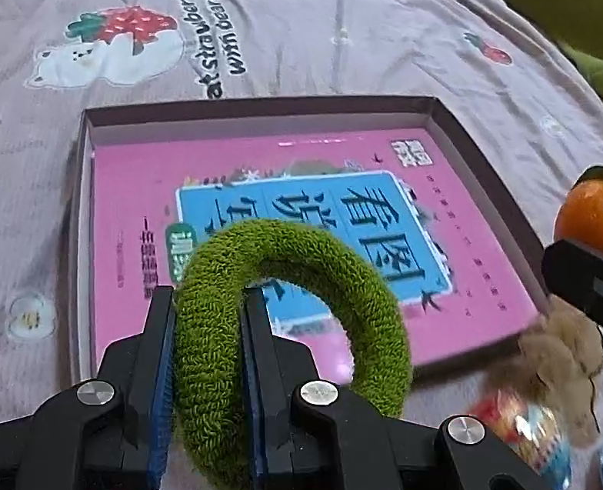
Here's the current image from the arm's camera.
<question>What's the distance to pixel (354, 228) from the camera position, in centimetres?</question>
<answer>32.5 centimetres</answer>
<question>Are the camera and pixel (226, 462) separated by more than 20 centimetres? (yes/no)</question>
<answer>No</answer>
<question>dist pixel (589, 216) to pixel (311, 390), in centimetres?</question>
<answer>10.7 centimetres</answer>
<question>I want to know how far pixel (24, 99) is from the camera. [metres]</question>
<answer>0.336 metres</answer>
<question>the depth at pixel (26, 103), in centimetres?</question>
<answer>33.4 centimetres</answer>
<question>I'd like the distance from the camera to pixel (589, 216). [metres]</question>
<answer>0.132 metres</answer>
